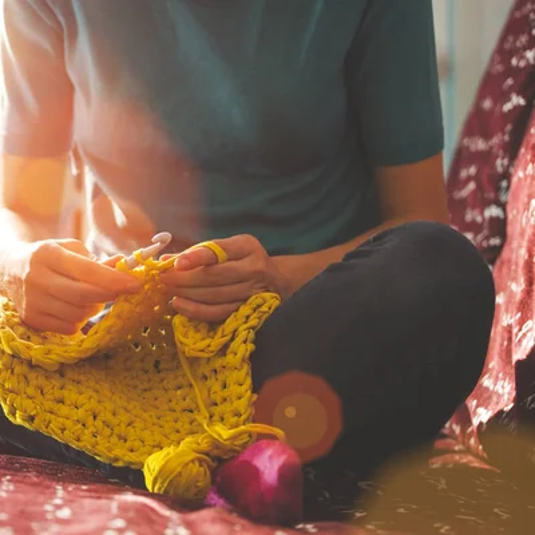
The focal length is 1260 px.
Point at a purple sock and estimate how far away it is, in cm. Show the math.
Position in the image: (261, 484)
Edge pixels: (211, 486), (302, 483)
Size in the image = √((302 − 211)² + (486 − 483)²) = 91 px
Real size ≈ 8.1 cm
Depth = focal length × real size / size in the image = 1260 × 8.1 / 91 = 112.2 cm
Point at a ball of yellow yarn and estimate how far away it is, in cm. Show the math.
Position in the image: (178, 472)
Edge pixels: (142, 468), (210, 478)
Size in the image = √((210 − 142)² + (478 − 468)²) = 69 px
Real size ≈ 6.4 cm
Depth = focal length × real size / size in the image = 1260 × 6.4 / 69 = 116.9 cm
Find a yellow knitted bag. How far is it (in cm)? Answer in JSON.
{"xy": [130, 383], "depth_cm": 132.1}
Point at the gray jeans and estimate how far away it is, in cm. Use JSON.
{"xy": [321, 332], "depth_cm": 121.3}
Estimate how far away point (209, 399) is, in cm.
125.3
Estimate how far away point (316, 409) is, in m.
1.229
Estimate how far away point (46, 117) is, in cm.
162.5
